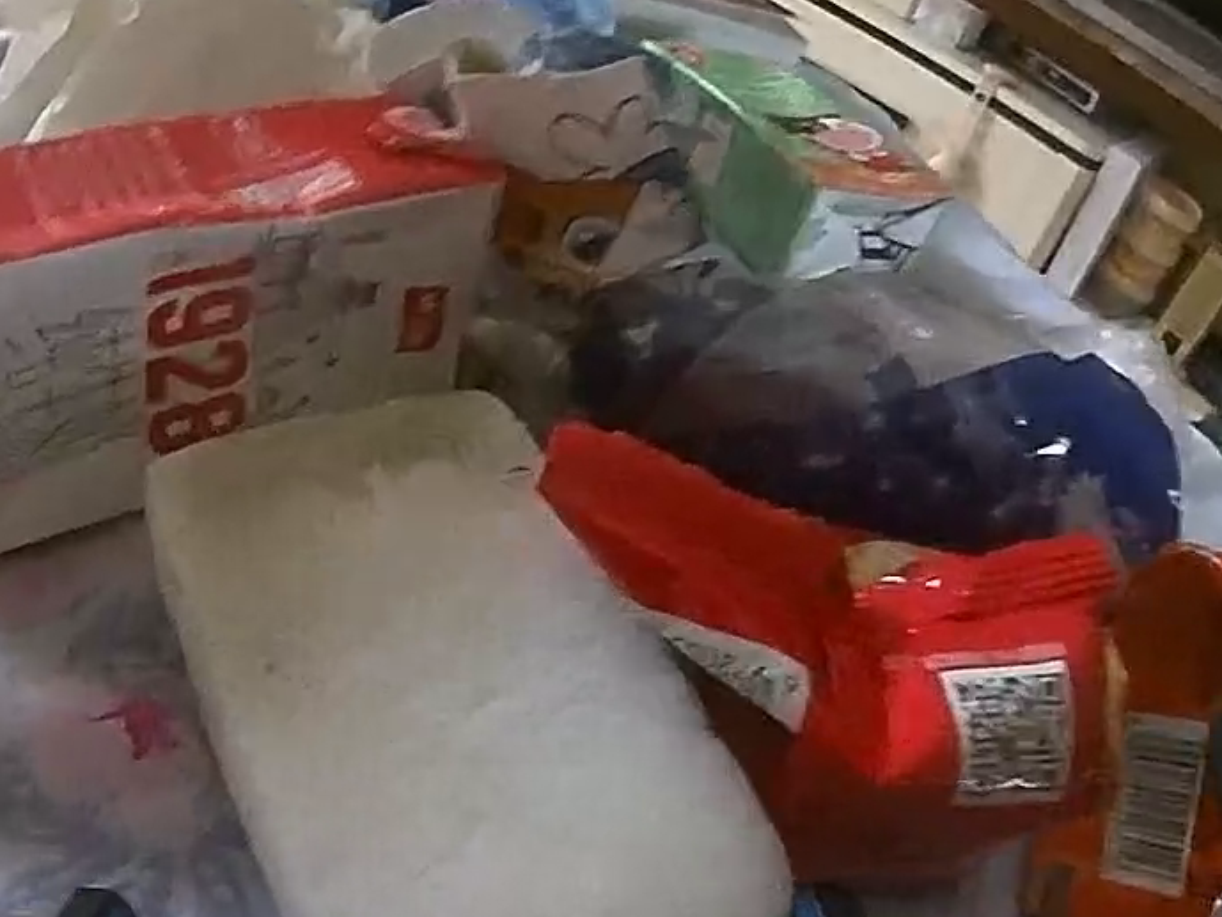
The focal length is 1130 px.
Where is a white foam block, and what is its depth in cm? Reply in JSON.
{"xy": [462, 736], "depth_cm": 13.5}
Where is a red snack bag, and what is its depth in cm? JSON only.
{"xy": [869, 683], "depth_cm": 13.2}
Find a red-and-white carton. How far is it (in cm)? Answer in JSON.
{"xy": [160, 329], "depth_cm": 15.6}
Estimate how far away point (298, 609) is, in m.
0.146
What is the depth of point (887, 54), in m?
1.116
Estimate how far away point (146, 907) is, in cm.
14.1
